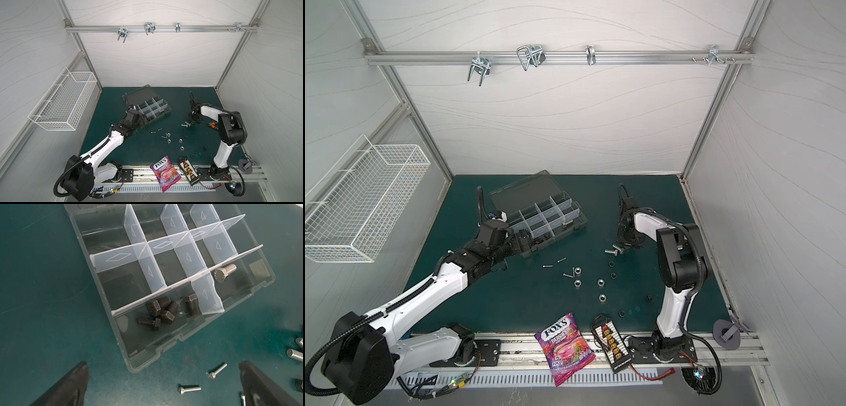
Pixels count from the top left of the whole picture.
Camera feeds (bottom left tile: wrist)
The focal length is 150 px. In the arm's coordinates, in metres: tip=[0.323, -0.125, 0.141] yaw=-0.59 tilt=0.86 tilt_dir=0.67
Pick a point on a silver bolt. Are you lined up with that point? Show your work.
Silver bolt: at (223, 272)
Going straight down, the gripper lands at: (134, 359)
Gap right in the image ~ 0.155 m
Gap up in the image ~ 0.129 m
Image right, in the arm's axes = (cos(yaw), sin(yaw)) = (cos(-0.59), sin(-0.59)) = (0.831, -0.556)
Image up, in the arm's axes = (-sin(yaw), cos(yaw)) = (0.556, 0.831)
Move = gap right * image right + gap up * image up = 0.155 * (0.831, -0.556) + 0.129 * (0.556, 0.831) = (0.201, 0.021) m
Goal = tip + move = (0.323, -0.125) + (0.201, 0.021) = (0.524, -0.104) m
Length of the move = sqrt(0.201**2 + 0.021**2) = 0.202 m
Lined up (within 0.02 m)? 0.202 >= 0.02, so no
